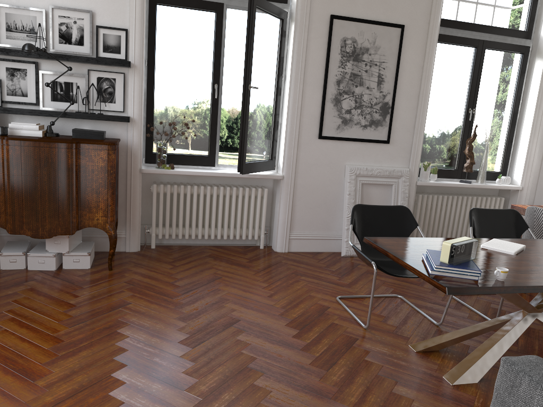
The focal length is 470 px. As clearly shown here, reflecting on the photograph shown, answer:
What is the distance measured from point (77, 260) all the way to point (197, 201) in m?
1.58

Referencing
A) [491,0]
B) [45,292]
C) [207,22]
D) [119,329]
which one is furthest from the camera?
[491,0]

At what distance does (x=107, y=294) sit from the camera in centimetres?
389

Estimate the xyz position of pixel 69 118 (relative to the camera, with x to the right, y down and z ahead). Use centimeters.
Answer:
(-199, -94, 464)

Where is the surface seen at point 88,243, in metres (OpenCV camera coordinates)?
(-1.83, 0.30, 4.70)

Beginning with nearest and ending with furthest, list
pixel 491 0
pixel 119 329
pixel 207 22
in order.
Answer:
pixel 119 329, pixel 207 22, pixel 491 0

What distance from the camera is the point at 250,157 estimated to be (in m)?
5.02

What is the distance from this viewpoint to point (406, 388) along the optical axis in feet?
9.40

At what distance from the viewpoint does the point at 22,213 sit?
4.07 meters

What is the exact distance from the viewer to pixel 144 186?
17.5 ft

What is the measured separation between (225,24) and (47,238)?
2.86m

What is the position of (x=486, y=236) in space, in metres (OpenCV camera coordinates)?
(1.99, 0.21, 4.34)

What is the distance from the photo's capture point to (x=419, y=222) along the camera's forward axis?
6.10 m

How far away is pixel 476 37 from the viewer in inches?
229

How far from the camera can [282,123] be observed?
532 centimetres

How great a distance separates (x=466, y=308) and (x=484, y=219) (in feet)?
2.76

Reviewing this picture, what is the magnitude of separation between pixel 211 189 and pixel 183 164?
1.37 ft

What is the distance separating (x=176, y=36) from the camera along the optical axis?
16.3ft

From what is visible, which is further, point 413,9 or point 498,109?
point 498,109

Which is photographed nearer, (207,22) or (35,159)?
(35,159)

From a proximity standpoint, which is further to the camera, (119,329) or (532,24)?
(532,24)

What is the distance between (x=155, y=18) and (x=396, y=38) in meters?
2.64

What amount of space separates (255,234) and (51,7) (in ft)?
10.1
